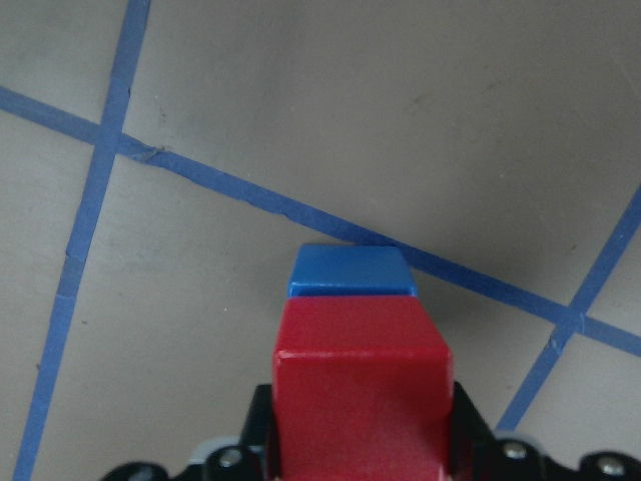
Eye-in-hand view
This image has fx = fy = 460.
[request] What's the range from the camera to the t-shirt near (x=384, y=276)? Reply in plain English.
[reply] I'd need a view that shows the t-shirt, and this one doesn't.
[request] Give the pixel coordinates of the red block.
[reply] (x=361, y=386)
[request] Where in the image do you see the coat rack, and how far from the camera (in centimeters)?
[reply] This photo doesn't show any coat rack.
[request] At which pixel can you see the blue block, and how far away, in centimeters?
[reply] (x=350, y=274), 18.3 cm
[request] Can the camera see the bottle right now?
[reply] no
